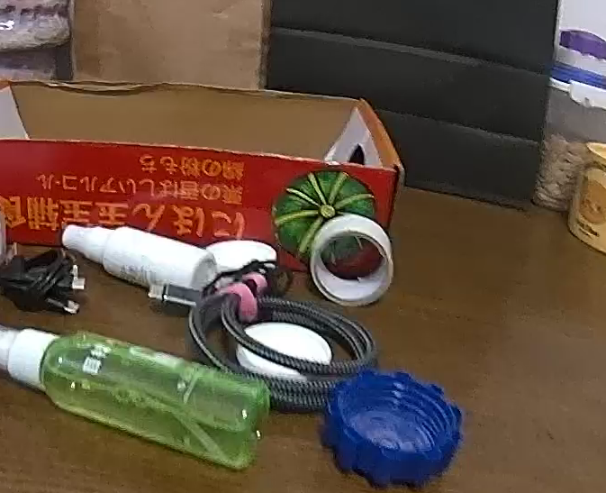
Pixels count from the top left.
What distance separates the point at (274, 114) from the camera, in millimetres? ~591 millimetres
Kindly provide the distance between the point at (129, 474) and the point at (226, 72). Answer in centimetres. ~48.2 centimetres
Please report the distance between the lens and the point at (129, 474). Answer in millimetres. ~225 millimetres
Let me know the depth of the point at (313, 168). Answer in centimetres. ~37.7 centimetres
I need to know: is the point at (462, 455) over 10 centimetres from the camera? yes
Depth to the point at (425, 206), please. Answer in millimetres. ~565 millimetres
